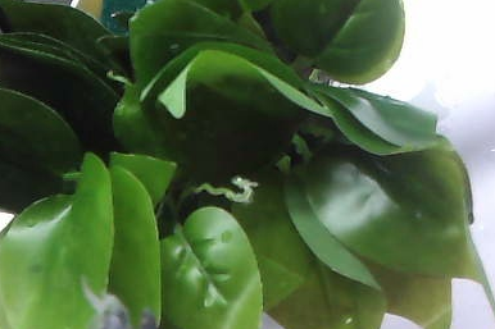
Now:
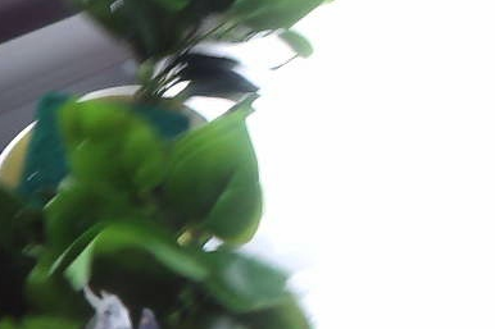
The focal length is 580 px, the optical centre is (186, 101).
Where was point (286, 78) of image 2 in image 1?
out of view
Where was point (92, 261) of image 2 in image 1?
[189, 91]
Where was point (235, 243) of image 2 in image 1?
[362, 77]
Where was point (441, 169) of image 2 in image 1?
out of view
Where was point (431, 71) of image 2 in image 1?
out of view
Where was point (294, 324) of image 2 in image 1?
[442, 171]
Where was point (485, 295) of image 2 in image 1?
out of view
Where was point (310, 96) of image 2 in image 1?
out of view
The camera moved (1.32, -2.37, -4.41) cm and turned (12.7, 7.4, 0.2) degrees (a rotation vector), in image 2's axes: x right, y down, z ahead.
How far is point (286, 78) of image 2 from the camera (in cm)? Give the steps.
In image 1: out of view, so can't triangulate
Estimated depth ~ 59.0 cm
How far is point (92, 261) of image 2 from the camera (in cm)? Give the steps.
In image 1: (189, 91)
Lens distortion: small
With the camera's turn undone = (189, 91) rotated by (-12.7, -7.4, -0.2) degrees = (113, 222)
Disparity in y = 222 - 261 = -39 px
Pixels from centre = 222 - 101 = 121 px
Depth = (focal length * move down - pixels from centre * move ahead) / disparity = (580 * (-2.37) - 121 * (-4.41)) / (-39) = (-1374.6 - (-533.61)) / (-39) = -840.99 / (-39) = 21.6 cm
